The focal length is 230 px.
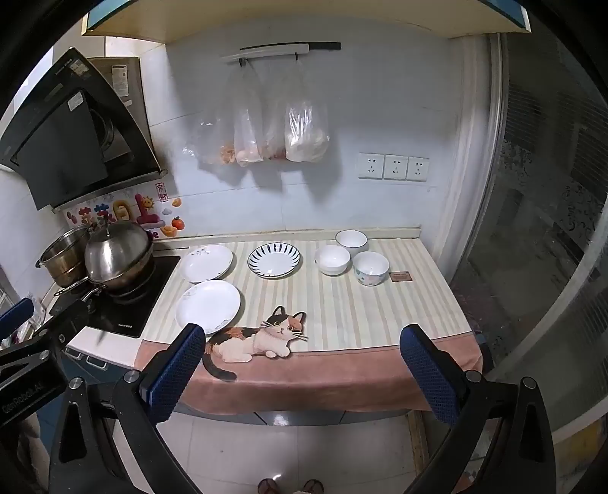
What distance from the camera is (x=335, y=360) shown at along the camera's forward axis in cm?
52.6

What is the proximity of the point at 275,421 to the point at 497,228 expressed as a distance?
3.926 feet

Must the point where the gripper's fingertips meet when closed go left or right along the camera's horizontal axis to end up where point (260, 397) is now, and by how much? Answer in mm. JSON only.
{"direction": "left", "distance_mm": 107}

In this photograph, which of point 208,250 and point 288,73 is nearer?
point 288,73

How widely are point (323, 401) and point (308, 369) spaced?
111 millimetres

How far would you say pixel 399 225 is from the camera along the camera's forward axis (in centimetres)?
88.8

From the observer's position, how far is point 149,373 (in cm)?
6.9

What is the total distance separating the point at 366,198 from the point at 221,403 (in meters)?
0.82

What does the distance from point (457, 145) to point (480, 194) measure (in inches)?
7.06

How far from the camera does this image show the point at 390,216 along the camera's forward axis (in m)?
0.86

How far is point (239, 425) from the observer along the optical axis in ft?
3.19

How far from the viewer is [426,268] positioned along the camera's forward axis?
2.492 ft

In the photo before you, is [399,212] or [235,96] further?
[399,212]

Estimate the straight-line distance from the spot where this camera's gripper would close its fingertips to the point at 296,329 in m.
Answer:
0.50

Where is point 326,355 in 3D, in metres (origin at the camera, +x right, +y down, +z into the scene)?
(0.059, 0.241, 0.538)

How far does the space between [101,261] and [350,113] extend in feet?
3.04

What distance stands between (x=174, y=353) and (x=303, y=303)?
59.7 centimetres

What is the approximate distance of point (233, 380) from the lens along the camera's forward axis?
1.593ft

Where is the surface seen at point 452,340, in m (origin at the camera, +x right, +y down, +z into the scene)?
(0.414, 0.229, 0.523)

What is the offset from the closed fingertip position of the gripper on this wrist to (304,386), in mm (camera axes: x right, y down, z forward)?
(3, 262, 354)

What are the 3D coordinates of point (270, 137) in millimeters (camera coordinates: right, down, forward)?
(-94, -351, 623)

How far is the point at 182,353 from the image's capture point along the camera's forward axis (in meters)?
0.09

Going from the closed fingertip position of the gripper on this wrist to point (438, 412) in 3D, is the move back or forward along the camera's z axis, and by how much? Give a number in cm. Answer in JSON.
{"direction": "back", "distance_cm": 6.3}

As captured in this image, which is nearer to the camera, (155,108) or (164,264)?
(155,108)

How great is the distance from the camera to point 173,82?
509mm
